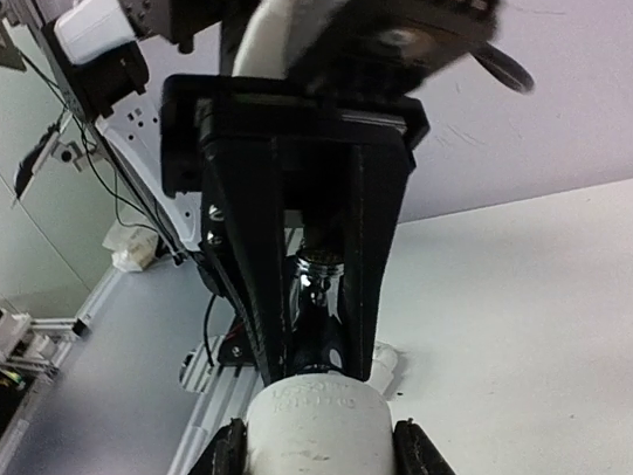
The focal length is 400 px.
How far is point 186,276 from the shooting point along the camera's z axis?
750 mm

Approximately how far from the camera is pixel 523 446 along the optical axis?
0.291 m

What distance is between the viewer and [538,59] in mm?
435

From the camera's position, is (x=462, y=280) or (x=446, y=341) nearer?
(x=446, y=341)

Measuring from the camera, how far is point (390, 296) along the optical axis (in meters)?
0.512

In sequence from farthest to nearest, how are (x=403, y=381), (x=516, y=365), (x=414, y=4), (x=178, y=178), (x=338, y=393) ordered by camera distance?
(x=403, y=381) > (x=516, y=365) > (x=178, y=178) > (x=338, y=393) > (x=414, y=4)

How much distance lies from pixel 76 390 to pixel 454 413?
63.1cm

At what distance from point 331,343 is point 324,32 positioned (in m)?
0.088

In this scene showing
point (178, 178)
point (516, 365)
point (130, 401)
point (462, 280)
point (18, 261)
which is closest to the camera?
point (178, 178)

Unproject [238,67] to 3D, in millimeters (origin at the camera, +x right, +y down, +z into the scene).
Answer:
(-28, -60, 132)

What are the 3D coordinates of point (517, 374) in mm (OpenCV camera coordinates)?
(199, 135, 349)

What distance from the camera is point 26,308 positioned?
1996 mm

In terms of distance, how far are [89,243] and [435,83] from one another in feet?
5.258

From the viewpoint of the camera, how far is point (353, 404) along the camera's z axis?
85 millimetres

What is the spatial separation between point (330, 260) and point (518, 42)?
0.469 meters

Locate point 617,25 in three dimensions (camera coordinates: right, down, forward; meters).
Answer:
(0.390, -0.278, 0.373)

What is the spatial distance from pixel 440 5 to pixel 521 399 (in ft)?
1.210

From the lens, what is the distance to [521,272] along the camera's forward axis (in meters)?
0.447

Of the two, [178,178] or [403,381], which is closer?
[178,178]

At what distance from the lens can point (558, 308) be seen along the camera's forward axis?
384 mm

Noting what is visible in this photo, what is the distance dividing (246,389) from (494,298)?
31.9cm

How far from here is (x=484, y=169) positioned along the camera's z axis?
55.1 centimetres

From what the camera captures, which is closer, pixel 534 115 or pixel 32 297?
pixel 534 115
